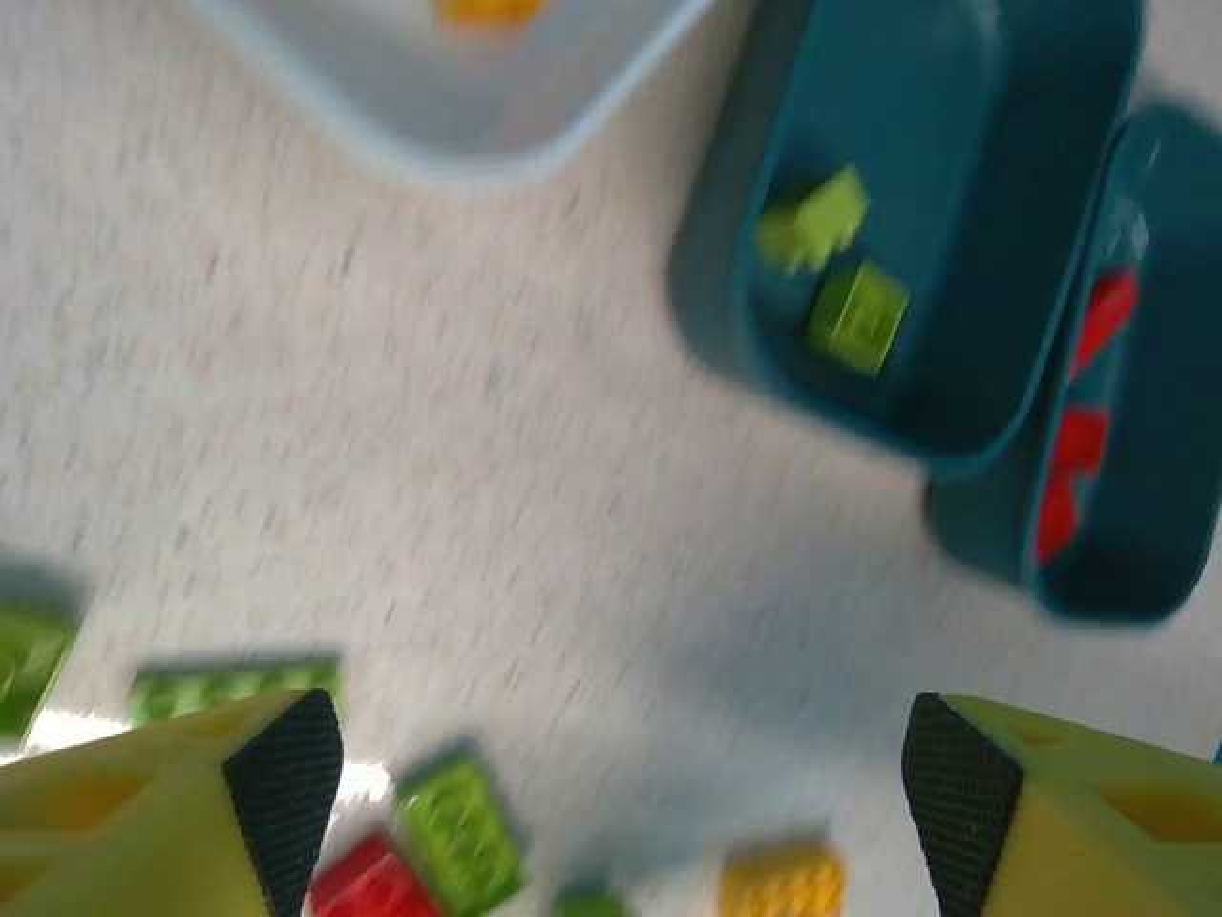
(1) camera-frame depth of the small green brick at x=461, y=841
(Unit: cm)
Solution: 28.6 centimetres
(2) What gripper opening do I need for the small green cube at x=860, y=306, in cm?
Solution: 3.8 centimetres
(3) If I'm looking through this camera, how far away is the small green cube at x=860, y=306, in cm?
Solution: 31.6 centimetres
